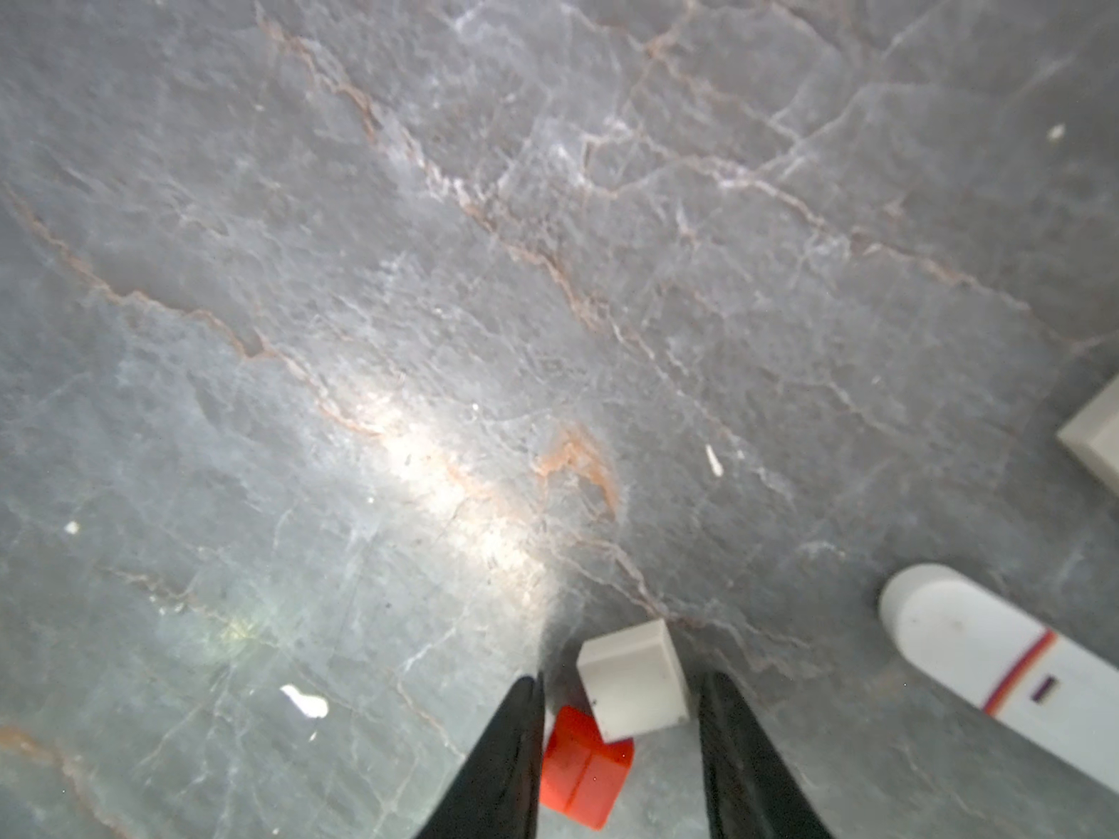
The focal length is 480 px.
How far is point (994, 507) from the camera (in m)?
0.08
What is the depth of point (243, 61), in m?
0.09
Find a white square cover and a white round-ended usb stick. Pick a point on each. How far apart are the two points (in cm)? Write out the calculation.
White square cover: pixel (632, 689), depth ≈ 9.1 cm
White round-ended usb stick: pixel (1055, 689), depth ≈ 8.0 cm
Difference in the image plane ≈ 7.1 cm
Depth difference = 9.1 - 8.0 = 1.1 cm
Distance = √(difference in the image plane² + depth difference²) = √(7.1² + 1.1²) = 7.2 cm
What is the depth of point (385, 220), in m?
0.09
